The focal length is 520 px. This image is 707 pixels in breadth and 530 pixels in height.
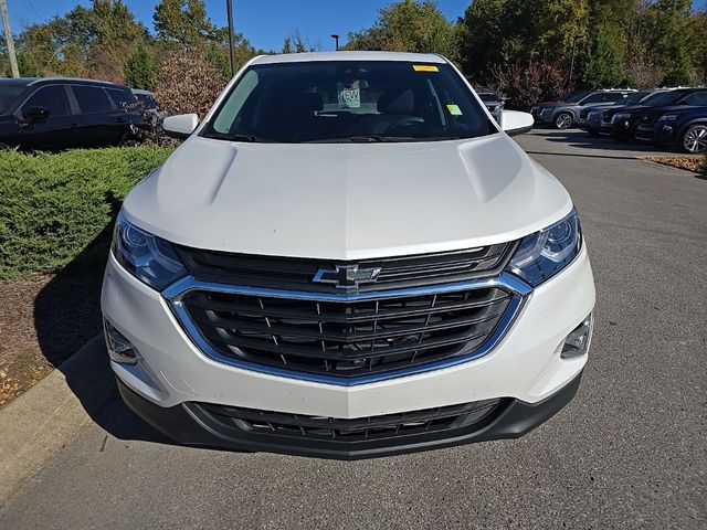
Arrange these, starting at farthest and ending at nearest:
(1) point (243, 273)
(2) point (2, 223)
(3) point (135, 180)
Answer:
(3) point (135, 180) → (2) point (2, 223) → (1) point (243, 273)

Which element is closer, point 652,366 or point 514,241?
point 514,241

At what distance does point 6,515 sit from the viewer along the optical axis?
6.89 ft

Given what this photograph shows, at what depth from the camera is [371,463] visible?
7.73 ft

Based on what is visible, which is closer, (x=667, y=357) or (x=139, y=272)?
(x=139, y=272)

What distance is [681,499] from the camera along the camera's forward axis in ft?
6.82

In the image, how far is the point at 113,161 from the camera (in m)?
4.56

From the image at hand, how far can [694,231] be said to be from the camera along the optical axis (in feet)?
19.6

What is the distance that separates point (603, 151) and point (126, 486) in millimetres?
14849

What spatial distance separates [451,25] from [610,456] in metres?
63.0

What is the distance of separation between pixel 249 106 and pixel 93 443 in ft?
6.87

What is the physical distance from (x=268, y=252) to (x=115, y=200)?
10.2 feet

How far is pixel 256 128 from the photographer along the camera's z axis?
3051mm

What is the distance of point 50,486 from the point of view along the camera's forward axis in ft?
7.36

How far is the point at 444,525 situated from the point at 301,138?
79.3 inches

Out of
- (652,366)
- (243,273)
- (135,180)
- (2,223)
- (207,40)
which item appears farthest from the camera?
(207,40)

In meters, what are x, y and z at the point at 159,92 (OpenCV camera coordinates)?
(-3.05, -2.72, 8.25)

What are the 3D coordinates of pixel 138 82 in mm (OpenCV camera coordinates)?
(-10574, -8997, 25797)

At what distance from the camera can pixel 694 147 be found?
13.2 metres

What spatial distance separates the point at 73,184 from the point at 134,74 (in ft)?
82.7

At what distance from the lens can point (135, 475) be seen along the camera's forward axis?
229cm

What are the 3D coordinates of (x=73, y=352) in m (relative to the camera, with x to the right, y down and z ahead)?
(-1.64, 0.51, 3.07)

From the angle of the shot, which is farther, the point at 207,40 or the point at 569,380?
the point at 207,40
